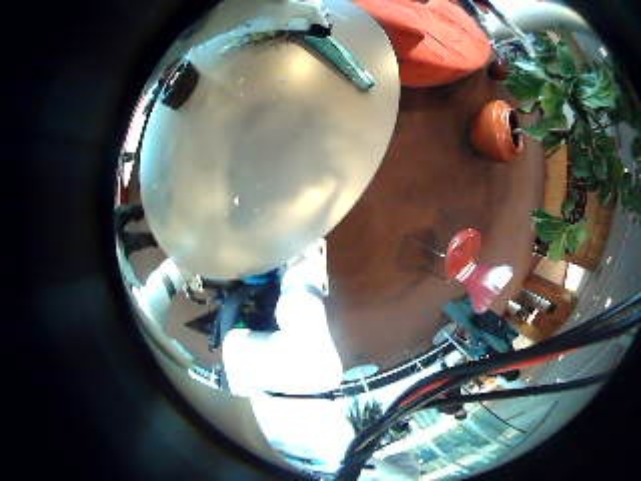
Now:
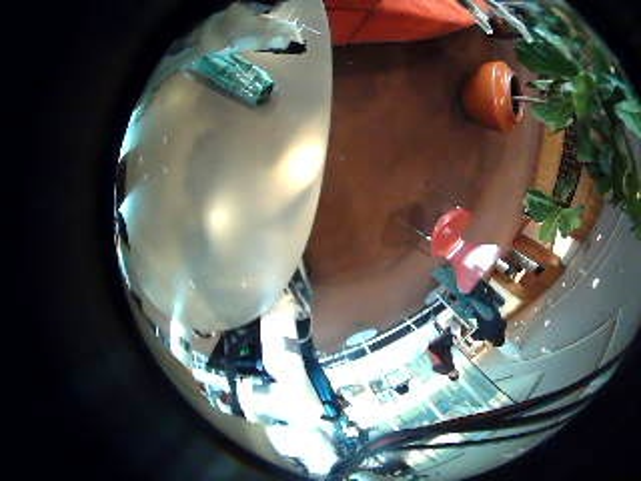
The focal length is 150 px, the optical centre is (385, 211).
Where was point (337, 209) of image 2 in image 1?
[359, 224]
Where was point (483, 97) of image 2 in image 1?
[487, 131]
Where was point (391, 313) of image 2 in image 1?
[398, 346]
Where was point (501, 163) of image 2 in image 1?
[508, 196]
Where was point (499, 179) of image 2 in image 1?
[508, 212]
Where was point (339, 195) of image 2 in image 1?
[362, 211]
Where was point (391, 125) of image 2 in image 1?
[411, 155]
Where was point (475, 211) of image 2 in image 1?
[486, 242]
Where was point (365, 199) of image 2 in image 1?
[384, 218]
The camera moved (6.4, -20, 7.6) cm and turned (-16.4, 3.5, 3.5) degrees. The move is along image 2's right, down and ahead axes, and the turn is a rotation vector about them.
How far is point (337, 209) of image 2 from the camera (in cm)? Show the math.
In image 1: (359, 224)
Lens distortion: small
Corrected for the turn = (359, 224) rotated by (16.4, -3.5, -3.5) degrees = (348, 182)
Parallax in y = 182 - 209 = -27 px
Pixels from centre = 182 - 211 = -29 px
Depth = (focal length * move down - pixels from centre * move ahead) / parallax = (150 * (-20) - (-29) * 7.6) / (-27) = (-3000 - (-220.4)) / (-27) = -2779.6 / (-27) = 102.9 cm
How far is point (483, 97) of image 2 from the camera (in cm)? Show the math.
In image 1: (487, 131)
Lens distortion: too large to triangulate
Estimated depth ≈ 82.3 cm
